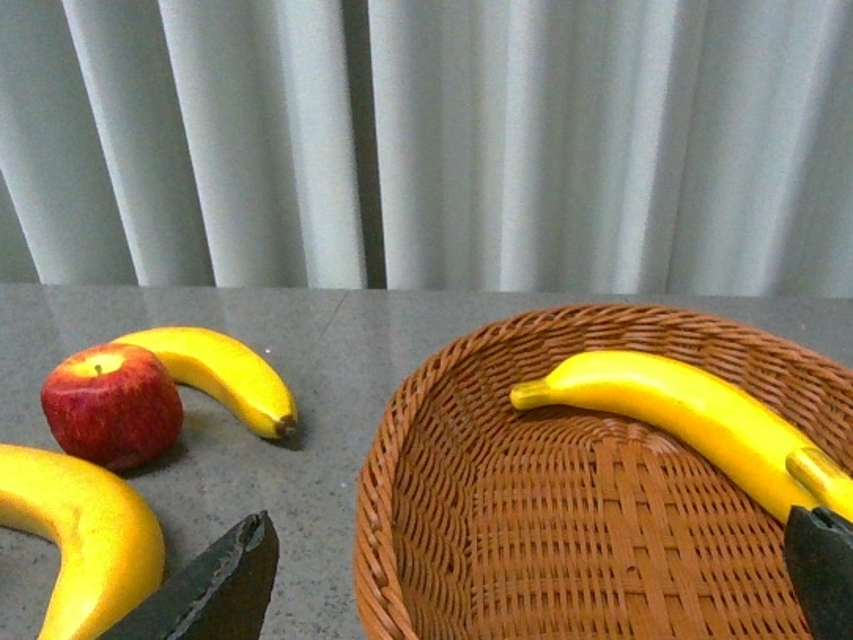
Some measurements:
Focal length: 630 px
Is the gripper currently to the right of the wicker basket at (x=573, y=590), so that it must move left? no
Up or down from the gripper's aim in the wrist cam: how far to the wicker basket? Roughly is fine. down: 15 cm
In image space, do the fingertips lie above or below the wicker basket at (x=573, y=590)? above
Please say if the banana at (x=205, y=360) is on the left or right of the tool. left
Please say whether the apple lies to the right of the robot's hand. no
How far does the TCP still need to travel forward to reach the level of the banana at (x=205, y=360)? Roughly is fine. 30 cm
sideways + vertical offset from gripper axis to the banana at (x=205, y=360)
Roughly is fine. left: 18 cm and down: 13 cm
